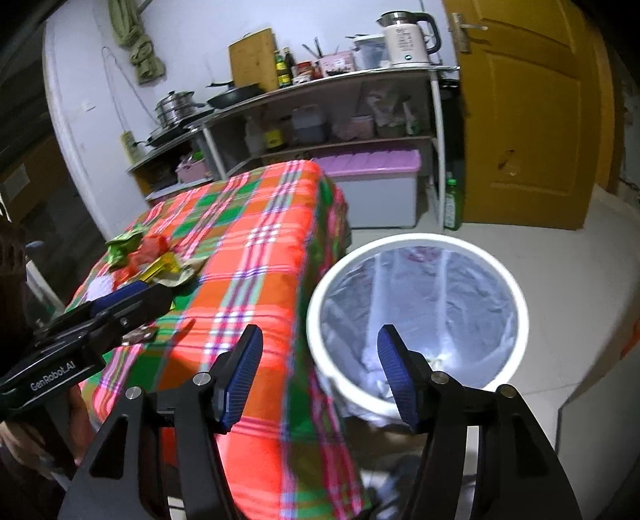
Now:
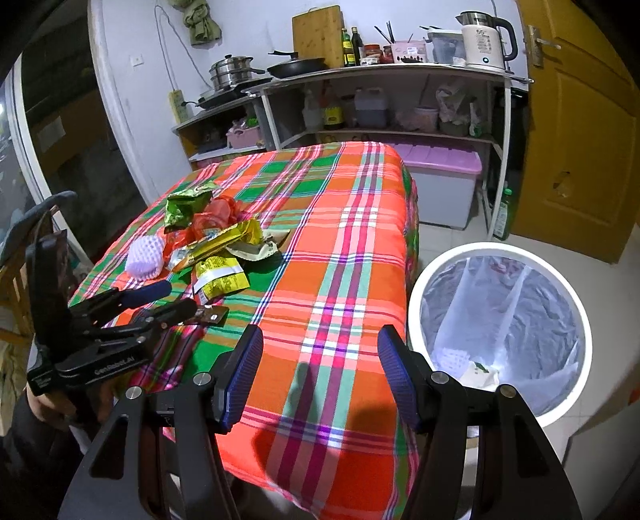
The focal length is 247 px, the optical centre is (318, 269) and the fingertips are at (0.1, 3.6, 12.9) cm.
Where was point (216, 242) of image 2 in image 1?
[147, 275]
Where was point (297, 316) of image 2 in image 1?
[203, 326]
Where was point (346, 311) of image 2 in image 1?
[238, 317]
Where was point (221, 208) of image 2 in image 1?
[150, 246]
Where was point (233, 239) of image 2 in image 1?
[157, 270]
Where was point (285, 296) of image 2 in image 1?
[196, 311]
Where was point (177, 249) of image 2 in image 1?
[121, 284]
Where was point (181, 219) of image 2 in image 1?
[121, 259]
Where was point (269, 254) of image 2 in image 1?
[184, 279]
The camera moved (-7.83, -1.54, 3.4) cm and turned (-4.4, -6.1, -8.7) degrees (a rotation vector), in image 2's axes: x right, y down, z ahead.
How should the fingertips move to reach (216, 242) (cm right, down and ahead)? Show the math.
Same point in image 1: (147, 275)
Lens distortion: too large to triangulate
Depth ≈ 23.7 cm
Right of the camera ≈ -10.4 cm
Down from the camera ≈ -2.7 cm
From the fingertips = (right, down, depth) - fingertips = (-10.4, -2.7, 23.7) - (0.1, 3.6, 12.9) = (-10.5, -6.3, 10.8) cm
Between the fingers? no
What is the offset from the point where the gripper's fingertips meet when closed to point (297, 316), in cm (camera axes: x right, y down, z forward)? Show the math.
Same point in image 1: (203, 326)
Lens distortion: too large to triangulate
Depth ≈ 20.1 cm
Right of the camera = (x - centre x) · depth / focal length = (297 - 318) · 20.1 / 247 = -1.7 cm
Down from the camera = (y - centre y) · depth / focal length = (316 - 269) · 20.1 / 247 = 3.8 cm
From the fingertips = (right, down, depth) - fingertips = (-1.7, 3.8, 20.1) - (0.1, 3.6, 12.9) = (-1.8, 0.2, 7.2) cm
Between the fingers? no
